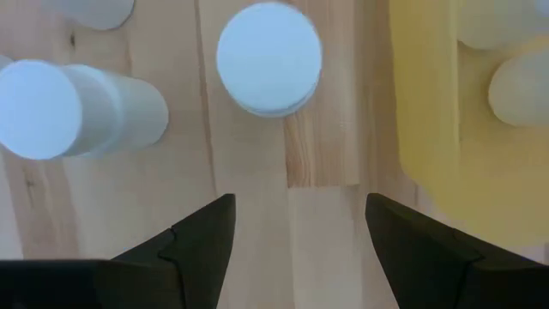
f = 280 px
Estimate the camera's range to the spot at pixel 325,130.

Approx. 16.5 centimeters.

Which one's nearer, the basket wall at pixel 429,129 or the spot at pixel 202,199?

The basket wall at pixel 429,129.

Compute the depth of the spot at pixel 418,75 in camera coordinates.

Approx. 12.7 centimeters.

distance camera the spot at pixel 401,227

Approx. 8.1 centimeters.

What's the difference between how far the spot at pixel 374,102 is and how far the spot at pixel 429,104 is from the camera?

Approx. 4.4 centimeters.

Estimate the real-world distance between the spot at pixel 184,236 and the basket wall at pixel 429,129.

Approx. 10.9 centimeters.

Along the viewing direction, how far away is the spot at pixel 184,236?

Approx. 6.9 centimeters.

